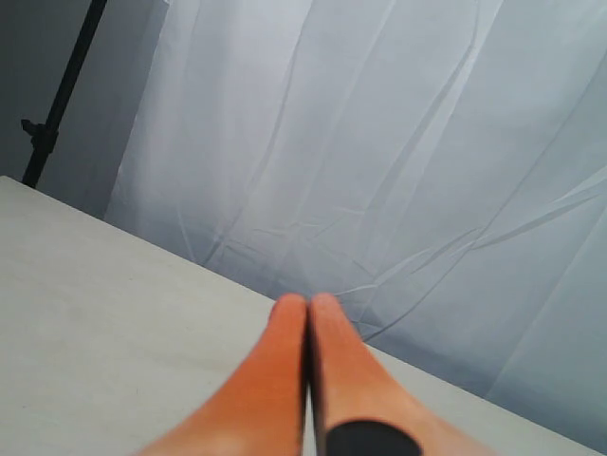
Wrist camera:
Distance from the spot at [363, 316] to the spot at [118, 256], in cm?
40cm
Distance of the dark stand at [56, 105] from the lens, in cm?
71cm
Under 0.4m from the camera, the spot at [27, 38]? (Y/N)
N
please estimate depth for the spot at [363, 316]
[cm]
77cm
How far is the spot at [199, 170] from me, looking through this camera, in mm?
738mm
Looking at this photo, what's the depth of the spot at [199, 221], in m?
0.76m
